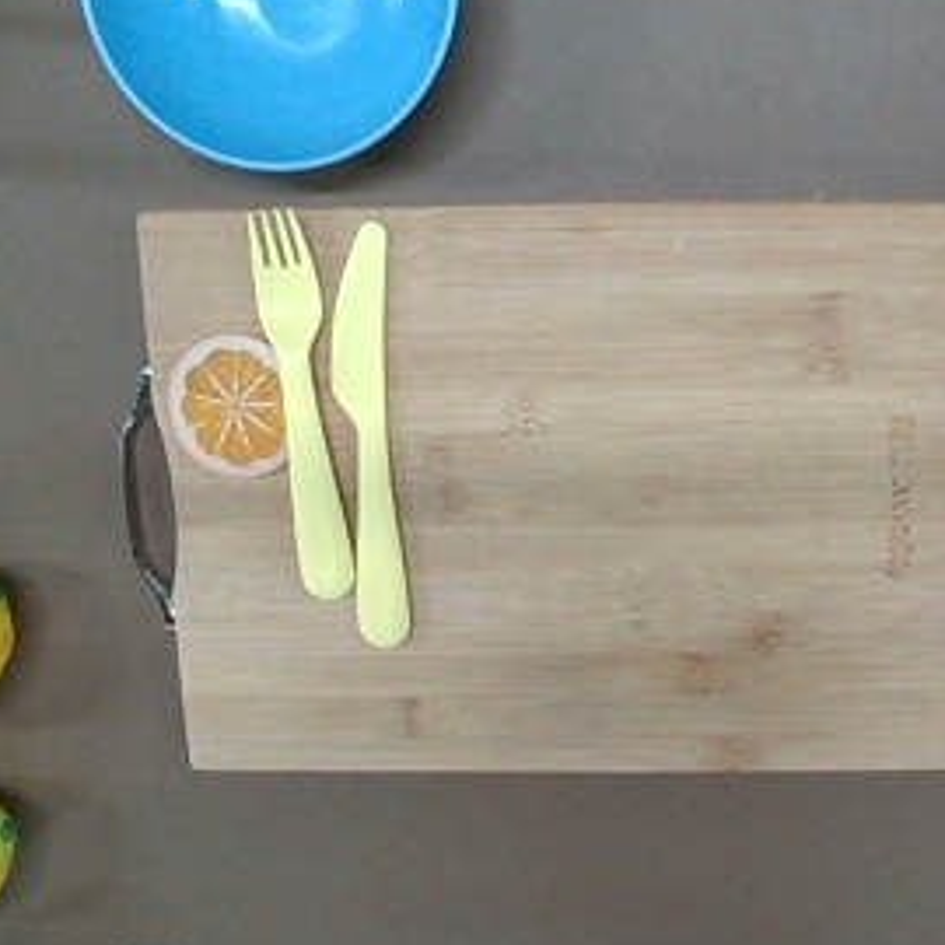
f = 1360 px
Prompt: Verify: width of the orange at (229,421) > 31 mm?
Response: Yep.

